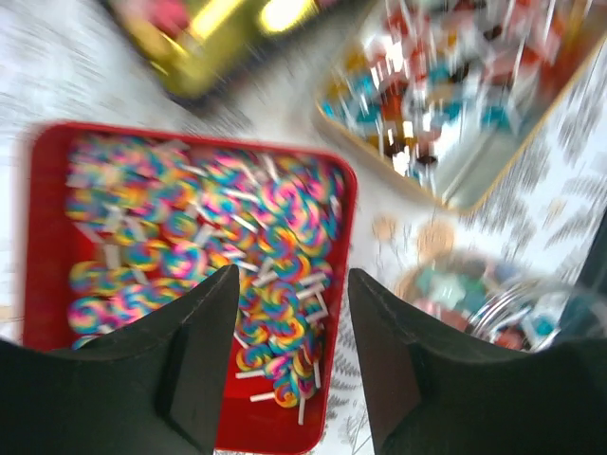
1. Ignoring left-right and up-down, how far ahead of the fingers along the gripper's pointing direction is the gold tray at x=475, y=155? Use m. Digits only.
0.128
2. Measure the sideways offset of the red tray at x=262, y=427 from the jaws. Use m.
left 0.022
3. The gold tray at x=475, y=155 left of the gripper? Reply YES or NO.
NO
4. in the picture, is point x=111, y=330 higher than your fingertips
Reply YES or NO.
NO
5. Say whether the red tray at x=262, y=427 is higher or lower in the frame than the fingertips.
lower
